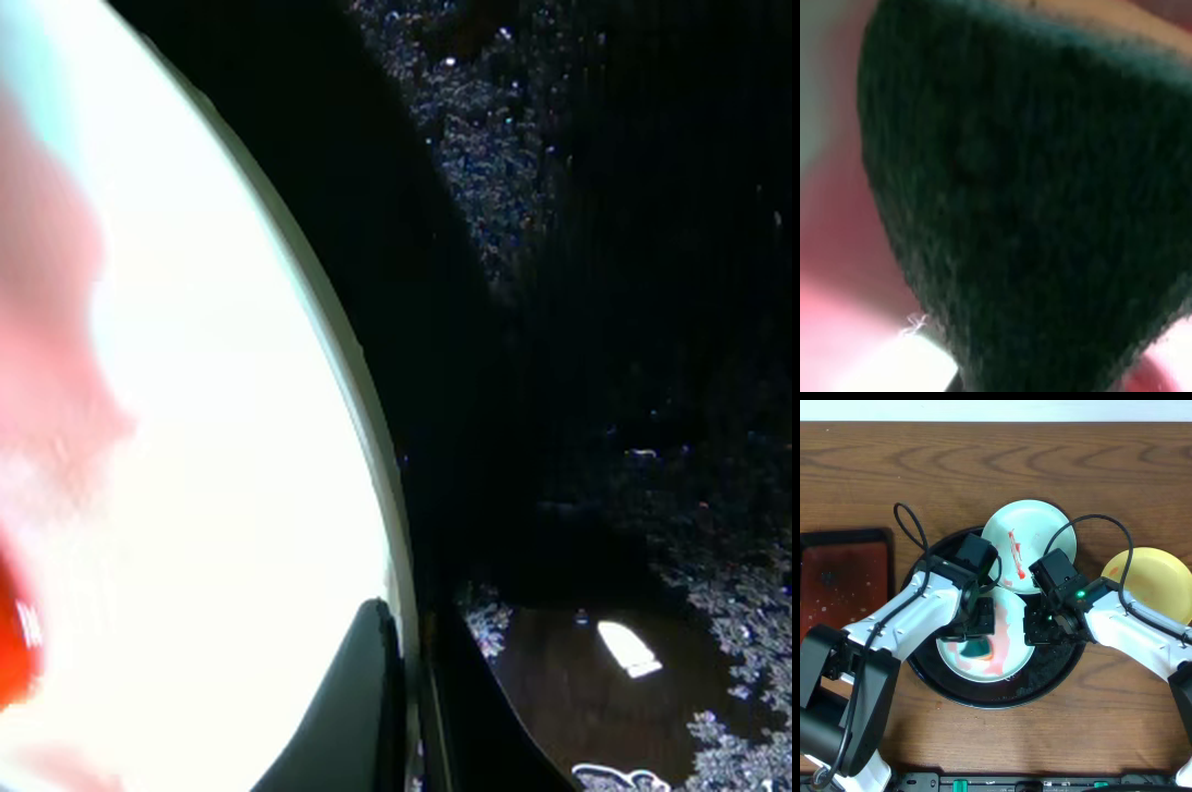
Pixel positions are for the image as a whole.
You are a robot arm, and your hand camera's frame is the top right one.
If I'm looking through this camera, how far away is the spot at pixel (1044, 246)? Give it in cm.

6.7 cm

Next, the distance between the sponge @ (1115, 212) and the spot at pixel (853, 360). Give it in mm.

63 mm

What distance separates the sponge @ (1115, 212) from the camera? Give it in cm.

6.7 cm

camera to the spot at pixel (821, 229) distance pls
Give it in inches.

3.8 in

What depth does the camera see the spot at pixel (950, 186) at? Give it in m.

0.072 m

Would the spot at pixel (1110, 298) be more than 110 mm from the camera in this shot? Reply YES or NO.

NO

